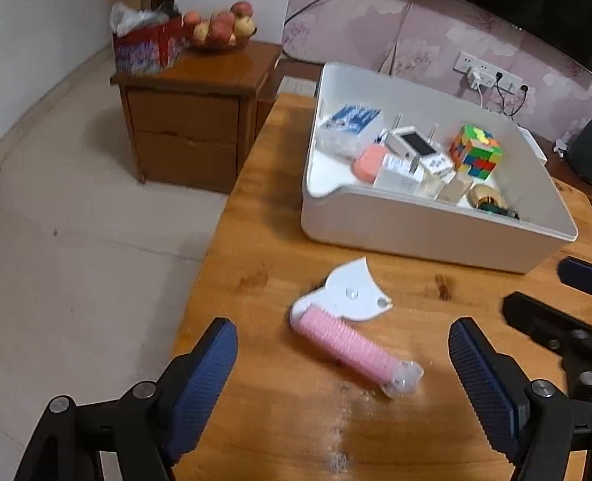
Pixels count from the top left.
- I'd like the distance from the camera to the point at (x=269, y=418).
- approximately 210 millimetres
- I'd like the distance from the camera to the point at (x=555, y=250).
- approximately 270 millimetres
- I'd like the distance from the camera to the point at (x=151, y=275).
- approximately 950 millimetres
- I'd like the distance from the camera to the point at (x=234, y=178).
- approximately 1092 millimetres
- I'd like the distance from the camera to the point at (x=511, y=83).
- approximately 1058 millimetres
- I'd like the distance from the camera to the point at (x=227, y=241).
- approximately 296 millimetres
